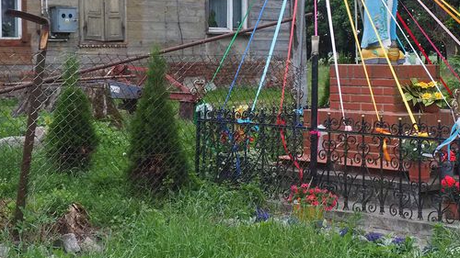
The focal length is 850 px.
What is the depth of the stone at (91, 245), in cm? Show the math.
Opposite edges: (80, 246), (102, 246)
Real span ≈ 17.0 cm
Apparent span = 102 - 80 = 22 px
Distance from the camera = focal length * real span / apparent span = 850 * 17.0 / 22 = 656.8 cm
